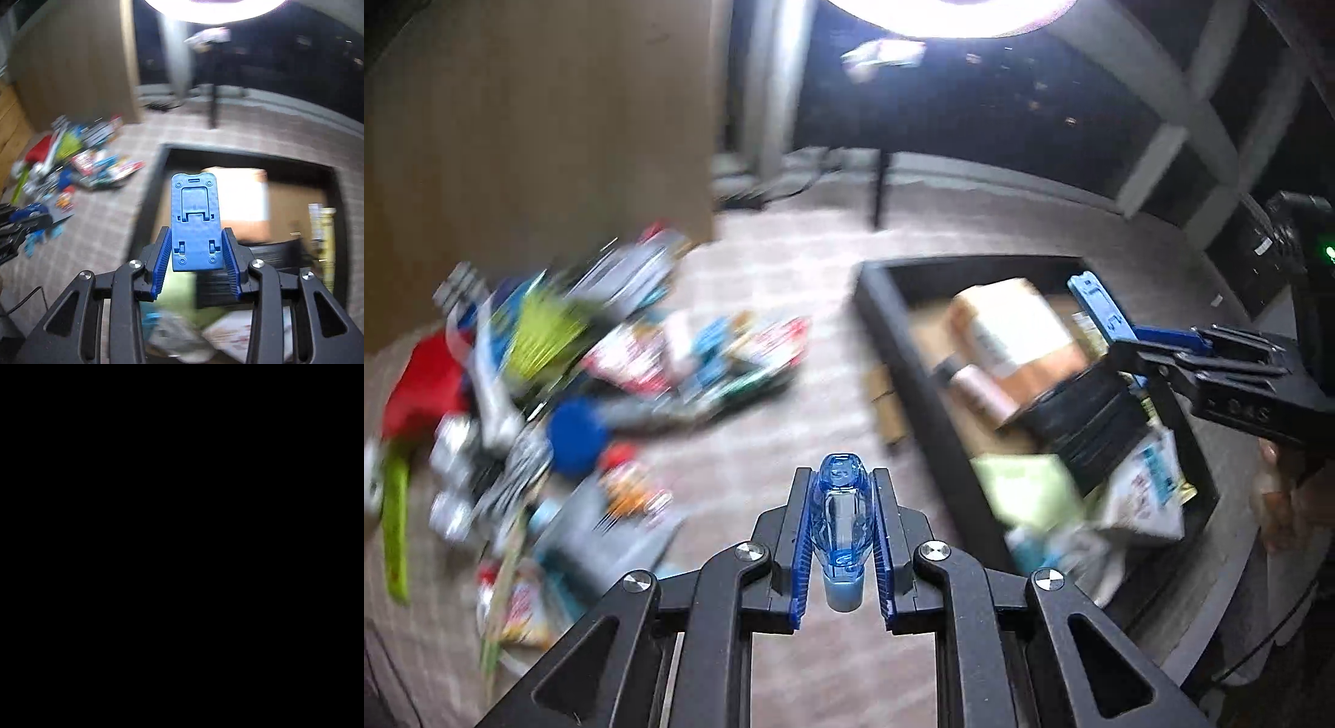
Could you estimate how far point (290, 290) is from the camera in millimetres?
56

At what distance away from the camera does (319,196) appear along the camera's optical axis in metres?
0.241

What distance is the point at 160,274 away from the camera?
8.0 cm

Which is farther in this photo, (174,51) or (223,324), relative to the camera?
(174,51)

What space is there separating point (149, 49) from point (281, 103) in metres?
0.385

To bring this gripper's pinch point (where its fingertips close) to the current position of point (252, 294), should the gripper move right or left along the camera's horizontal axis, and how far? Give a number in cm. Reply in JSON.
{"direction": "right", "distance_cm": 1.8}

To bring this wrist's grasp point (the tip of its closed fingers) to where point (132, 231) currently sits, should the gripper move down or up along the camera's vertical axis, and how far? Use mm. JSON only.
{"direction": "down", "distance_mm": 25}

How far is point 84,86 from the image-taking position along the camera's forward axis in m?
0.339

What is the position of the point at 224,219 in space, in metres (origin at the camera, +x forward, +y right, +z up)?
(0.204, 0.052, -0.046)

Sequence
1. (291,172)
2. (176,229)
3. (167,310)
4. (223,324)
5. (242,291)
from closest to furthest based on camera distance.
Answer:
(242,291), (176,229), (223,324), (167,310), (291,172)

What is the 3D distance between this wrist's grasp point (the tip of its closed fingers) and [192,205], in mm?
23

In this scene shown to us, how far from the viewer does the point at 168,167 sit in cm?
29.7

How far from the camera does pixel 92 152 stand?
34.9 centimetres

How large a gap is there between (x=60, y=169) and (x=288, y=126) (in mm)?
556

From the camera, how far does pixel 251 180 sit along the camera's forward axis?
22.6 centimetres

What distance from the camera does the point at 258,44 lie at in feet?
0.925

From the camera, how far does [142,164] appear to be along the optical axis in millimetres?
329

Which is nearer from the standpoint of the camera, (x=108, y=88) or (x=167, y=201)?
(x=167, y=201)

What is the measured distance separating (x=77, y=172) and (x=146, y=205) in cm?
22.2

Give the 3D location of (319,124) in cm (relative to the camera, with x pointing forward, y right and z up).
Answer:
(34.0, 36.9, 16.2)

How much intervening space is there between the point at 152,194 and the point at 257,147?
0.726ft

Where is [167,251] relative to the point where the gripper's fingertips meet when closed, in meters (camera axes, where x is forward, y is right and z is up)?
(-0.023, -0.022, -0.005)

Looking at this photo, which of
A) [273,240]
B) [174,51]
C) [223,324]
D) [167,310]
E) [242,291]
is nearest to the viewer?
[242,291]

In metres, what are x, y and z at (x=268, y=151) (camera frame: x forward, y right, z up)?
(0.312, 0.171, 0.064)

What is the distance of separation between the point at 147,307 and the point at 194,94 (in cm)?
48.1

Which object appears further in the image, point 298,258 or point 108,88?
point 108,88

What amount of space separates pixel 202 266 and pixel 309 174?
260 millimetres
